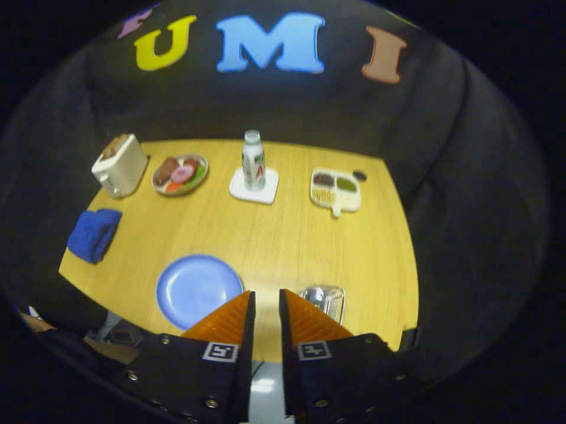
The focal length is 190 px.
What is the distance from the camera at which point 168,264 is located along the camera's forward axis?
41.2 cm

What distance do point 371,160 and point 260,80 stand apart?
558 mm

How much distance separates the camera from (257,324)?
342mm

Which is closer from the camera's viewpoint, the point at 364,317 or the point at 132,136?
the point at 364,317

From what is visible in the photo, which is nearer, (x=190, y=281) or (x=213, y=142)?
(x=190, y=281)

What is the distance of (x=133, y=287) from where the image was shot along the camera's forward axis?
35.6 centimetres

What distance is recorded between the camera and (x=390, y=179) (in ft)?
2.165

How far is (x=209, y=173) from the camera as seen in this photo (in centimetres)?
63.9

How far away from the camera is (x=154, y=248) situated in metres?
0.439

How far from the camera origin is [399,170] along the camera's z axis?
731mm

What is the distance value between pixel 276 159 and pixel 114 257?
26.74 inches

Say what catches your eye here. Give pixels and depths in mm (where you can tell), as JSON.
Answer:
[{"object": "white square coaster", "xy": [260, 195], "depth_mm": 560}, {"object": "folded blue cloth", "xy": [94, 234]}, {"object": "wooden table", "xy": [265, 241], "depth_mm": 475}, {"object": "cream toaster", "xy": [120, 165], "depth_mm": 461}, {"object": "blue plate", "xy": [195, 288], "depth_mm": 375}, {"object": "bottle", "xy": [253, 160], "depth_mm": 466}]

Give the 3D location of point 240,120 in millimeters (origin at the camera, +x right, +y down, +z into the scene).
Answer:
(-157, -414, 666)

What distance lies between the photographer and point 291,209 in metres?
0.542

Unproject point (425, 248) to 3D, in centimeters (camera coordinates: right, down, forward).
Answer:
(57.3, 15.8, 60.1)

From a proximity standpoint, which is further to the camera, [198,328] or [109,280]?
[109,280]

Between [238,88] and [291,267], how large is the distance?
0.684 m

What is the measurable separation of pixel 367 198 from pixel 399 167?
0.329 meters
